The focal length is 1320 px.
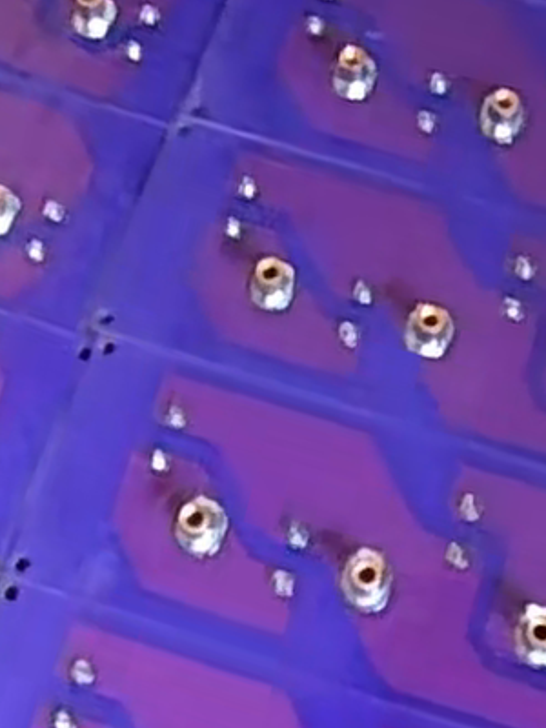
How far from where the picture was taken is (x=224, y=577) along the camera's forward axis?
0.880 feet

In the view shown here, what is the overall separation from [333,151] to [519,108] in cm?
4.3

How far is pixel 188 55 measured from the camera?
1.000 ft

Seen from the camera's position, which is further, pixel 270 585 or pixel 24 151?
pixel 24 151

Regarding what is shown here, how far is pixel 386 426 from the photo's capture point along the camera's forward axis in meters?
0.275

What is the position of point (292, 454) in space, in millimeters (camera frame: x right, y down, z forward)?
(4, 18, 274)

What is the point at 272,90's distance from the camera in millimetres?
302

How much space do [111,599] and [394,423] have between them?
6.7cm

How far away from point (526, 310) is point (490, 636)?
0.224 ft

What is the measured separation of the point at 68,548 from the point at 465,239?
10.6cm

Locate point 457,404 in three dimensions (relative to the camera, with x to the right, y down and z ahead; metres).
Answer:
(0.039, 0.008, 0.275)

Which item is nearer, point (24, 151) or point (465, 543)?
point (465, 543)

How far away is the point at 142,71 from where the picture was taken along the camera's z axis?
307mm

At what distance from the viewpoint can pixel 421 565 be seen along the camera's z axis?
26.6 cm

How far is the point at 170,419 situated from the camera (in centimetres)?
27.8

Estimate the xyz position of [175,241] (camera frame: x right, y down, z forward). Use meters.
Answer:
(-0.022, -0.027, 0.293)

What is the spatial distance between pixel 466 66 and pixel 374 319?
0.212ft

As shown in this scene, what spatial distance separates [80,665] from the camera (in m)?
0.265

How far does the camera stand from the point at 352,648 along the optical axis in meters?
0.262

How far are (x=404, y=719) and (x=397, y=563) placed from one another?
0.030 meters
